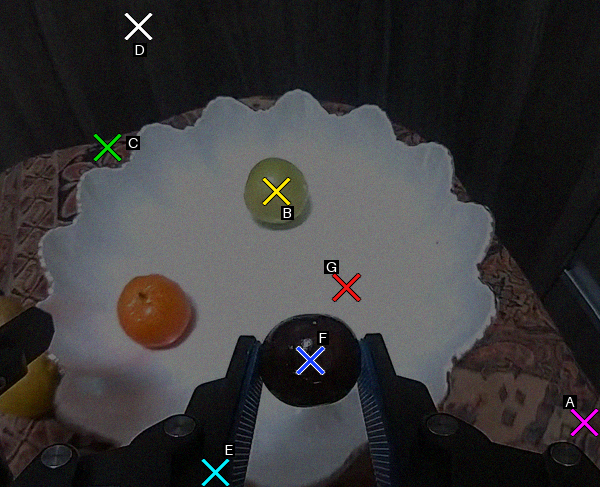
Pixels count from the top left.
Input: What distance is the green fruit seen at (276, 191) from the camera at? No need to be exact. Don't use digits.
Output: Two hundred ninety-one millimetres.
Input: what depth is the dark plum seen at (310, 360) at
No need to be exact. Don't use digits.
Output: One hundred five millimetres.
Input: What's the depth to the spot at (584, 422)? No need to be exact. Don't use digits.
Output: Two hundred two millimetres.
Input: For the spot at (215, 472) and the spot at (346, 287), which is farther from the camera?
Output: The spot at (346, 287).
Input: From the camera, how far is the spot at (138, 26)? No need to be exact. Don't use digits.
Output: Four hundred eighteen millimetres.
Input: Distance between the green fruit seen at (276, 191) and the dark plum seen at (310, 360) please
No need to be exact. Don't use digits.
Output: One hundred ninety-eight millimetres.
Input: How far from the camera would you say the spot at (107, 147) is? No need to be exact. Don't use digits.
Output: Four hundred twelve millimetres.
